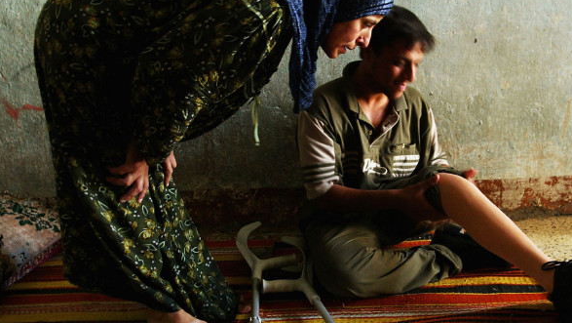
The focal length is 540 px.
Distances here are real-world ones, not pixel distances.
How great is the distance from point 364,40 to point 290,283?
0.79 metres

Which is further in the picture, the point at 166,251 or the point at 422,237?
the point at 422,237

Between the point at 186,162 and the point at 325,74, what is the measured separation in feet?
2.20

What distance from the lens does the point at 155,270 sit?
1464 millimetres

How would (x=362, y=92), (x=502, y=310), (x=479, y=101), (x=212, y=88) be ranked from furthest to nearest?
1. (x=479, y=101)
2. (x=362, y=92)
3. (x=502, y=310)
4. (x=212, y=88)

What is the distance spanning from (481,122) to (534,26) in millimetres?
409

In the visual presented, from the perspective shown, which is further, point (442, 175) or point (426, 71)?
point (426, 71)

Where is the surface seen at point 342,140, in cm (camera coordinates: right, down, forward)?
(19, -7, 179)

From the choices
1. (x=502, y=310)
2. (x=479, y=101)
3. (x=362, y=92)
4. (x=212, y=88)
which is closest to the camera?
(x=212, y=88)

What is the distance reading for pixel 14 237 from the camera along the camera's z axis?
6.69 ft

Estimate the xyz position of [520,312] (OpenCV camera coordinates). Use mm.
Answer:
(670, 430, 1458)

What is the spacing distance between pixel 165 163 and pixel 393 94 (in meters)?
0.74

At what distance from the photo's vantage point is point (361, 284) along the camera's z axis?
63.7 inches

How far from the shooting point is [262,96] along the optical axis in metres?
2.16

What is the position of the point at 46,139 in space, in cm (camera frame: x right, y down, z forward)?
(-96, -9, 227)

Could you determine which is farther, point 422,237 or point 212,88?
point 422,237

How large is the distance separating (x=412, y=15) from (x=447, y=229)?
787 mm

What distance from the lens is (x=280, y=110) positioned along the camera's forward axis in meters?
2.17

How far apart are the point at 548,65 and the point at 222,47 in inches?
60.2

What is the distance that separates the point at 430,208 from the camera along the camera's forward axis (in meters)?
1.63

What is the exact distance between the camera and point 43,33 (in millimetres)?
1285

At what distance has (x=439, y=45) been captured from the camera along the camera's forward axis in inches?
81.2

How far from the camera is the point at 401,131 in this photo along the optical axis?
6.03 feet
